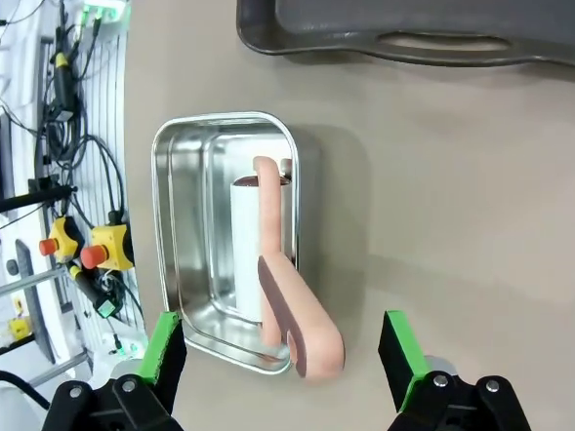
1. Is distance camera to the spot at (228, 161) smaller than 0.15m? Yes or no?
no
2. Nearer to camera: the spot at (505, 397), or the spot at (445, 339)? Reply in plain English.
The spot at (505, 397) is closest.
3. Tell me if the spot at (285, 284) is nearer to the camera than 0.08m. Yes or no?
no
4. Tell which is farther away: the spot at (171, 267) or the spot at (151, 423). Reply in plain English.
Probably the spot at (171, 267).
5. Compute the depth of the spot at (311, 130) in camera coordinates. Use meters. Reply in plain English.
Maybe 0.254m.
6. Not the pixel distance, the real one: how far is the spot at (311, 130) from the spot at (151, 423) in meters? Reply in plain English.
It comes to 0.221m.
